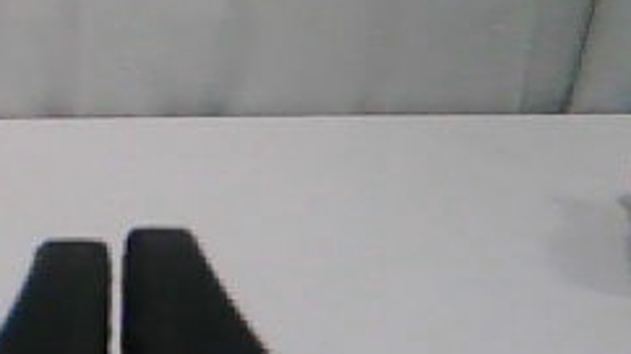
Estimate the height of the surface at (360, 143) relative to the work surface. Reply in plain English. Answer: Relative to the work surface, the height of the surface at (360, 143) is 0.0 inches.
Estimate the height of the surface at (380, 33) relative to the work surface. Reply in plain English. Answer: Relative to the work surface, the height of the surface at (380, 33) is 2.0 inches.
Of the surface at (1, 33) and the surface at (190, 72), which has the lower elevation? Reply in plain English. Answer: Of the surface at (1, 33) and the surface at (190, 72), the surface at (190, 72) is lower.
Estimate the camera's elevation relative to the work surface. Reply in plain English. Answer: The lens's height over the work surface is 11.8 inches.
